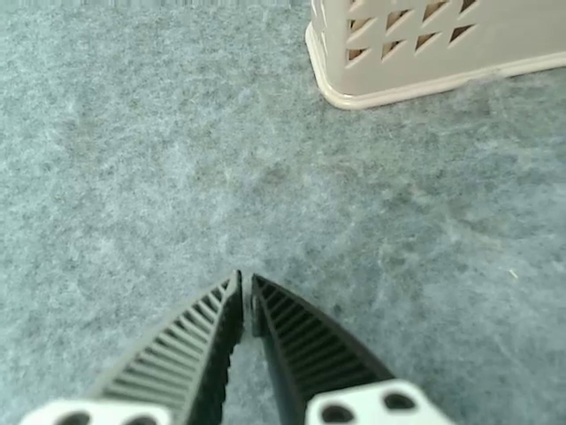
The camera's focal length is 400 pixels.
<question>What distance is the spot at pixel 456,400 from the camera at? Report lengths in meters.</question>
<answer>It's 0.134m away.</answer>
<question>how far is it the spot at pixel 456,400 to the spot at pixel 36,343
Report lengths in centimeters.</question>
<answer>Straight line: 15.4cm.</answer>
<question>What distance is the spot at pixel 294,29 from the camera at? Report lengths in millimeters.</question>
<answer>I'd say 206mm.</answer>
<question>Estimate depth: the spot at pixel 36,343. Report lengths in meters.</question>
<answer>Approximately 0.155m.</answer>
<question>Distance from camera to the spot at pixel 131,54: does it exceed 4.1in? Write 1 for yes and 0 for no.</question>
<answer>1</answer>
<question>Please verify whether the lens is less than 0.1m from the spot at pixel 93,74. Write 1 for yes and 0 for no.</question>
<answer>0</answer>
